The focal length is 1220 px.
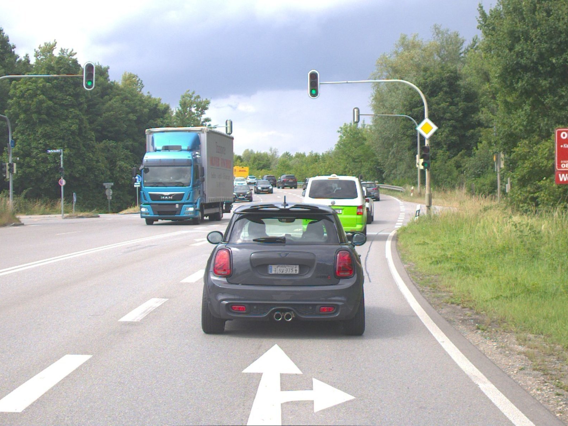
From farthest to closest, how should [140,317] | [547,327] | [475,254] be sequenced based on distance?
1. [475,254]
2. [140,317]
3. [547,327]

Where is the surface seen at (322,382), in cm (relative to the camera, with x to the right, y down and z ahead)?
(31, 137, 991)

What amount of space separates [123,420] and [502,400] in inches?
114

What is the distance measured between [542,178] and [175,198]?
1525 centimetres

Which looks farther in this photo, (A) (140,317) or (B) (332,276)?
(A) (140,317)

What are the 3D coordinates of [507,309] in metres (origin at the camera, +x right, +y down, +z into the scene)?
(2.84, 1.22, 15.52)

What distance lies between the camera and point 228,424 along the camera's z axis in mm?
8010

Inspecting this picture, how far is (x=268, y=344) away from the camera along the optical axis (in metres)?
12.3

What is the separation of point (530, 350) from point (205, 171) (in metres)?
38.0

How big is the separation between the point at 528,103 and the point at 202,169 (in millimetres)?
14315

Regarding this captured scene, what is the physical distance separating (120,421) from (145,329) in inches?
213

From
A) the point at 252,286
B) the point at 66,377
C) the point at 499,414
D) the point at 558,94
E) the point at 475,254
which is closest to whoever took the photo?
the point at 499,414

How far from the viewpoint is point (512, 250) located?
24.8m

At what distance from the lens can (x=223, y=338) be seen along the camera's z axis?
1242cm

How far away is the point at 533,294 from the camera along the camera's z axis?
16.3 m

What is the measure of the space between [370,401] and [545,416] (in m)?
1.31

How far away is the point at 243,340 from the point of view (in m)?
12.5

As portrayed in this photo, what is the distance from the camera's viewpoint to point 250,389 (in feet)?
31.2

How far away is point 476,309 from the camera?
16.2 metres

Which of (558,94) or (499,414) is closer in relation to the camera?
(499,414)

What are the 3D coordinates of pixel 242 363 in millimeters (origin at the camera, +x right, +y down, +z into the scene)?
(-374, 1339, 10873)

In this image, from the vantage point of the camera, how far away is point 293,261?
12.2 meters

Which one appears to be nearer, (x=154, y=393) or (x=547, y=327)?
(x=154, y=393)
